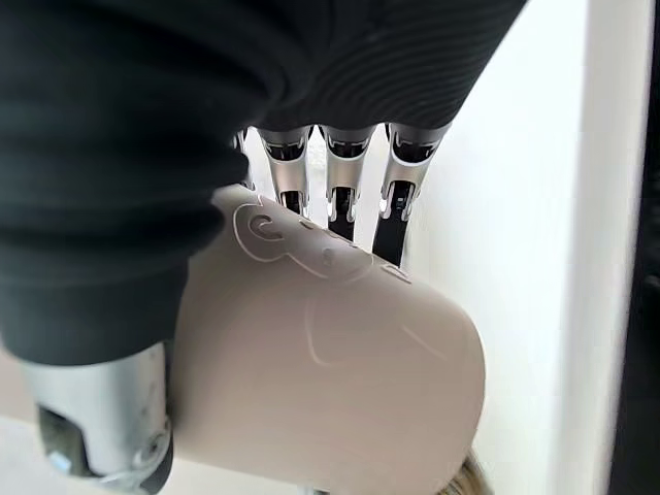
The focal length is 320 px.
| the spot at 596,340 depth (from camera) (inches) | 9.0 |
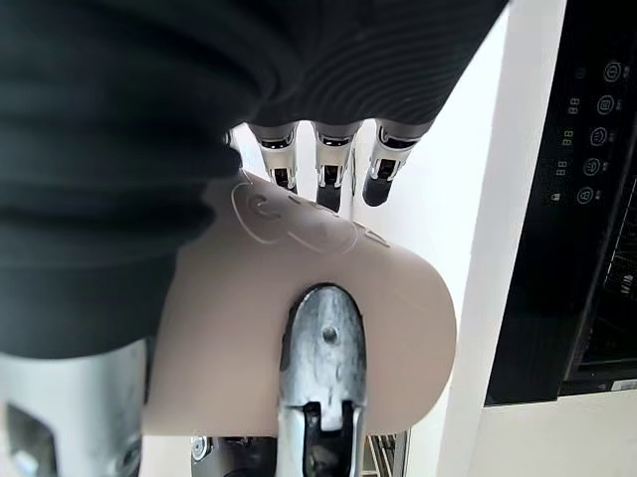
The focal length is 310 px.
| the spot at 589,379 depth (from camera) (inches) | 14.5 |
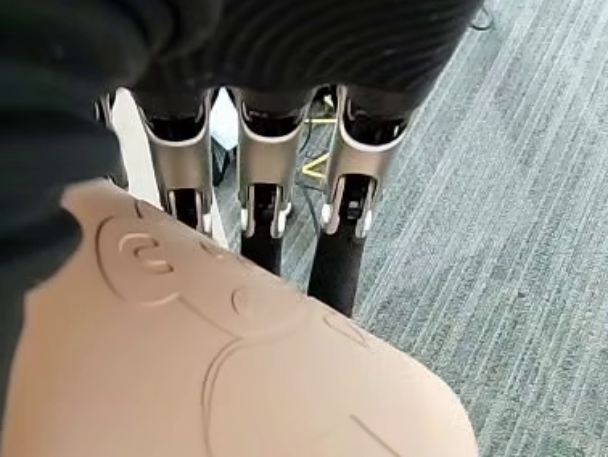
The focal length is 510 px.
| the spot at 505,349 depth (from camera) (inches) | 26.0 |
